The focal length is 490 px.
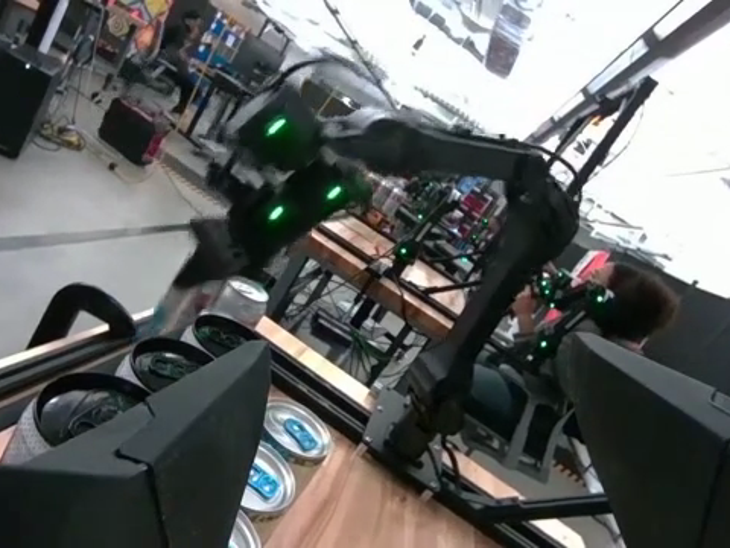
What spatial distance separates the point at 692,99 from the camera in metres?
4.049

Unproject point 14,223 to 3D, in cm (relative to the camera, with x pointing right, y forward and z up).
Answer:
(-171.2, 238.0, 24.8)

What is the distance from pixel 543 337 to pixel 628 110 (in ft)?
2.688

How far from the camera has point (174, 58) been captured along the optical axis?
16.479ft

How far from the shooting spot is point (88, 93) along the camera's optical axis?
479.2 centimetres

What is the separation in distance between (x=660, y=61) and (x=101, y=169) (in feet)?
12.129

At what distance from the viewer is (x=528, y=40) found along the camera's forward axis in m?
4.766

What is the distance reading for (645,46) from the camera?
8.216ft

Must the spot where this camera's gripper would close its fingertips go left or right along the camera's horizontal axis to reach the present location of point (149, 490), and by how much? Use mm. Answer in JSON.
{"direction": "left", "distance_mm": 36}

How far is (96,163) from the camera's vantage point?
3743mm

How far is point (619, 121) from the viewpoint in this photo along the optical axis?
1.657m

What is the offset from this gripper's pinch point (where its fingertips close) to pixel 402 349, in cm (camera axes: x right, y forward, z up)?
(20.3, 268.9, -40.8)

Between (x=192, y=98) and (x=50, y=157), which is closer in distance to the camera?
(x=50, y=157)

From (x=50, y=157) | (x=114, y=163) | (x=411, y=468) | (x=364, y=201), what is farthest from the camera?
(x=114, y=163)

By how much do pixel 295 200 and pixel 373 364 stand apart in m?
2.525

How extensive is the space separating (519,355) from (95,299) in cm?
157.9

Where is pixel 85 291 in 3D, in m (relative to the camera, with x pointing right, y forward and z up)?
(-0.319, 0.559, -0.020)

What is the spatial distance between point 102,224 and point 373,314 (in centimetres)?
172.9

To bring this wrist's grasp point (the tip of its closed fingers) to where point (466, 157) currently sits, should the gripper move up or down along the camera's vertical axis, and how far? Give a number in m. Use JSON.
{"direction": "up", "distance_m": 0.143}

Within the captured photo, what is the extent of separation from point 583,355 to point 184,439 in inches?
2.97

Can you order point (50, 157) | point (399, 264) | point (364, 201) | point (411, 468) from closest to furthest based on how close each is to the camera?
point (364, 201) < point (411, 468) < point (399, 264) < point (50, 157)

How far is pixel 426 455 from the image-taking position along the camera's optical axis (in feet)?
2.360

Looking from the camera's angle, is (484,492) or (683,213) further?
(683,213)

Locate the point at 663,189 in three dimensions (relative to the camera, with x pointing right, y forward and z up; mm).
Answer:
(2826, 4628, 796)

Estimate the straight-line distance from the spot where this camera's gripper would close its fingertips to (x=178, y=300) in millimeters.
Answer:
454

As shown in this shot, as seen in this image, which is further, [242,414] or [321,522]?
[321,522]

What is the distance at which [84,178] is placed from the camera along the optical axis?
3350 millimetres
